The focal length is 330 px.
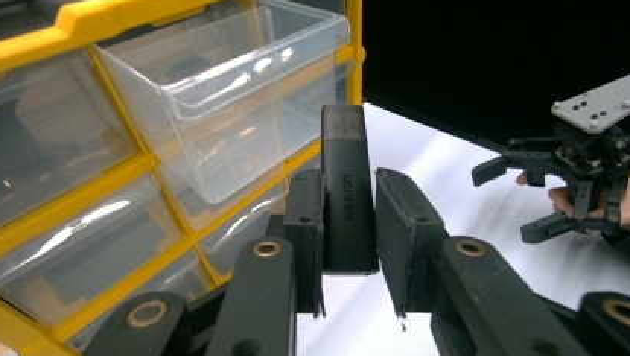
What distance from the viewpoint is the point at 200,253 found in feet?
1.041

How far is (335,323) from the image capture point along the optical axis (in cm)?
35.6

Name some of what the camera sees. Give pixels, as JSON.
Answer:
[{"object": "small black block", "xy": [341, 148]}]

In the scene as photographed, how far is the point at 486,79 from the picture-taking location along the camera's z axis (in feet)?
3.762

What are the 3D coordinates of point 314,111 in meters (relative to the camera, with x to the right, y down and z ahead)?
(-0.001, -0.046, 0.232)

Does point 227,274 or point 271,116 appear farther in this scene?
point 227,274

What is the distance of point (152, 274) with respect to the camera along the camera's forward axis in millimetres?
285

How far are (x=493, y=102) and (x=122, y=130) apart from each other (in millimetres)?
1266

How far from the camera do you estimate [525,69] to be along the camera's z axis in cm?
103.4

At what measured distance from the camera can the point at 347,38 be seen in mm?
200

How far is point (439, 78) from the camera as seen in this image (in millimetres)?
1268

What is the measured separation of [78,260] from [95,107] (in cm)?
11.4

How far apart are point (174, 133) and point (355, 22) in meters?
0.253

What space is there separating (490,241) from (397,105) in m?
1.178

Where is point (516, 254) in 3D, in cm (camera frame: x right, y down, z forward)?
(24.5, 9.4, 40.0)

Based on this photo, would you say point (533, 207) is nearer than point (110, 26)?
No

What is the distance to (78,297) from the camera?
0.816 feet

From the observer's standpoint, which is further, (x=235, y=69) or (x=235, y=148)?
(x=235, y=148)
